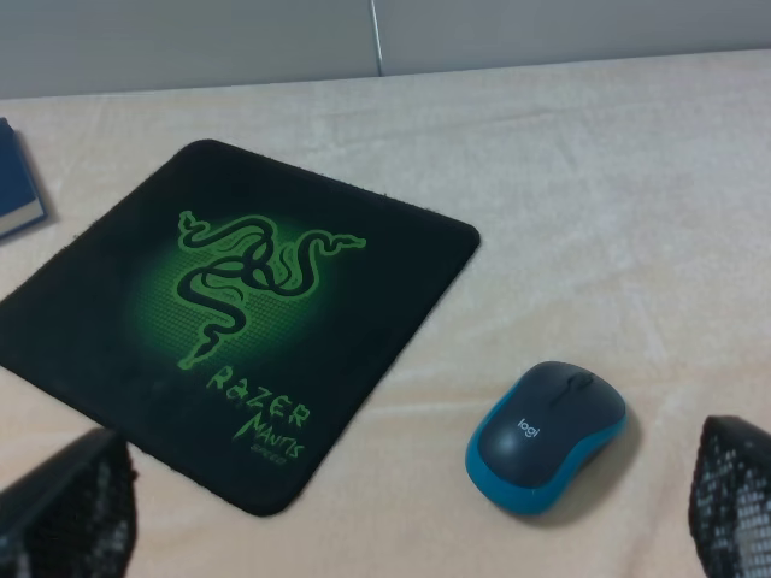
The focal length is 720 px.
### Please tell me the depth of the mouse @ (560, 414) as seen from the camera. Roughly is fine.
37 centimetres.

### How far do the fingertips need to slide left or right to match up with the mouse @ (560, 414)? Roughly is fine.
Maybe 9 centimetres right.

